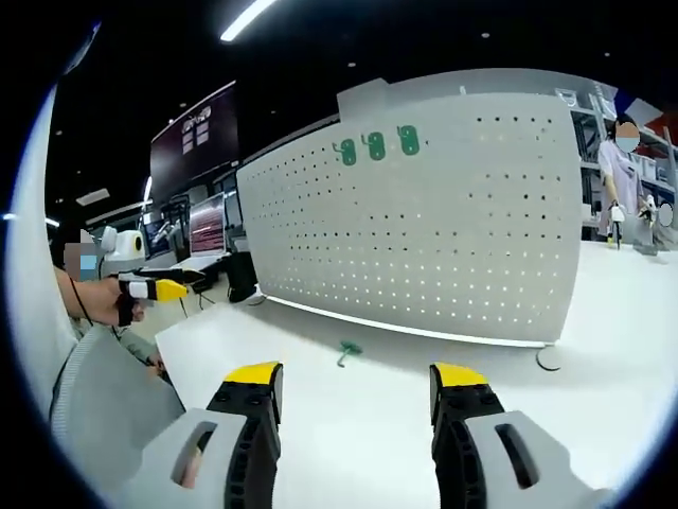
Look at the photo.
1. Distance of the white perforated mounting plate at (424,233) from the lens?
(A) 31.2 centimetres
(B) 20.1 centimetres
A
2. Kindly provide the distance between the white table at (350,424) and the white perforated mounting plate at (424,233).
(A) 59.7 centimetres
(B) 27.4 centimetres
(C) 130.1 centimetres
B
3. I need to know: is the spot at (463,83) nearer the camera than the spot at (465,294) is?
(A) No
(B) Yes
A
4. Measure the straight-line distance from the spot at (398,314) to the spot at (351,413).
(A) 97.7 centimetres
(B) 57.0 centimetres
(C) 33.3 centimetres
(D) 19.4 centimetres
D
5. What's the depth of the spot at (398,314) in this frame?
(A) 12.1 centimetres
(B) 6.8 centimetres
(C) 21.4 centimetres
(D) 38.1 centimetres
D
